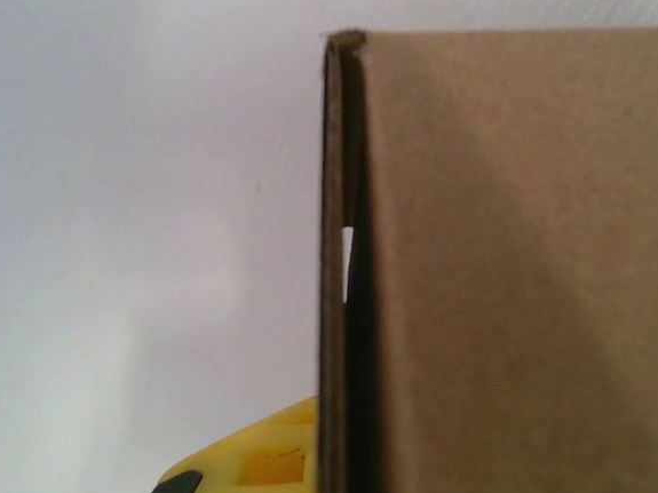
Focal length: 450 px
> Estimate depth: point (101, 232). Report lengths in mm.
154 millimetres
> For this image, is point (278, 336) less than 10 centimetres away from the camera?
No
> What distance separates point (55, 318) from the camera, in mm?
174 millimetres
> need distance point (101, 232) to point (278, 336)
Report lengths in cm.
7.1 centimetres
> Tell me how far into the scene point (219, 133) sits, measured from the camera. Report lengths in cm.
13.4 centimetres
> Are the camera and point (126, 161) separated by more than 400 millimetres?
No
